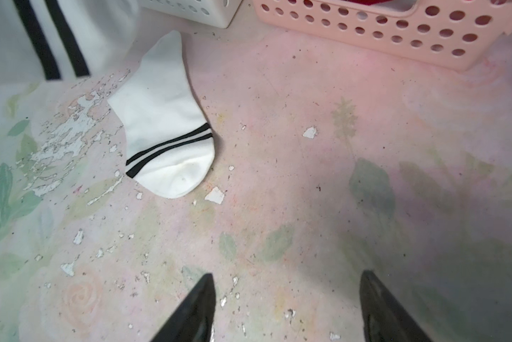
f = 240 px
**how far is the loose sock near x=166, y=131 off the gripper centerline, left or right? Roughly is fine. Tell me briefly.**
I'd say 111 mm to the left.

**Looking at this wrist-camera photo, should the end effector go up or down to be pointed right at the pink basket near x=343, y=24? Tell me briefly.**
Up.

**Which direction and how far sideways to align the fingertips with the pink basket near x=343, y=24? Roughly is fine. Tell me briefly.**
52 mm to the right, more or less.

